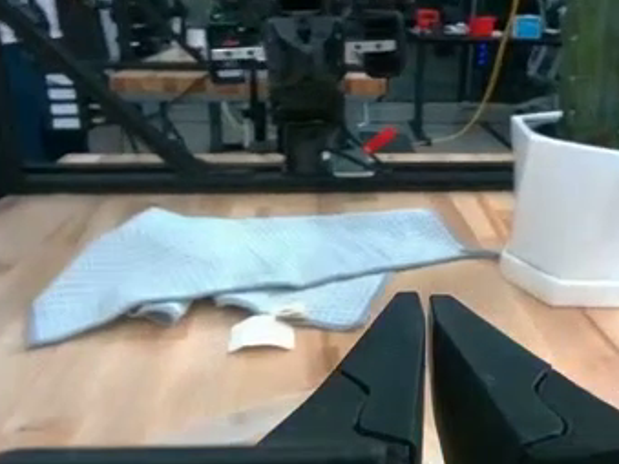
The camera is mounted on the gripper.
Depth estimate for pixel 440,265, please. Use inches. About 21.8in
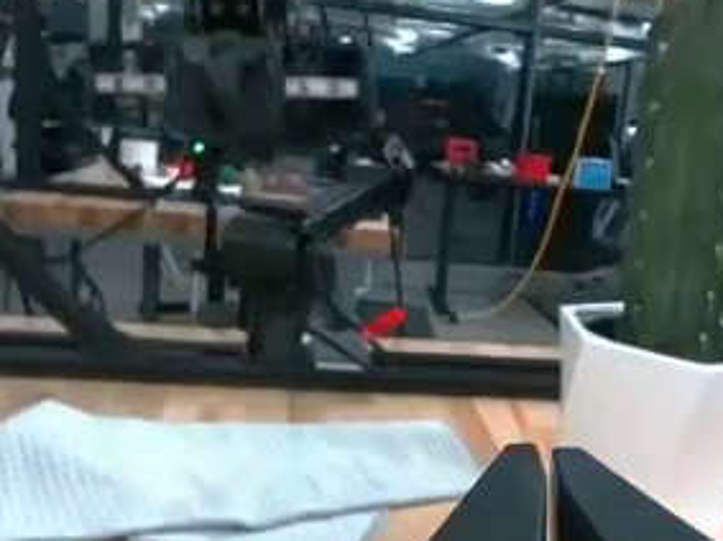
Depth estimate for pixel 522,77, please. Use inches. About 183.2in
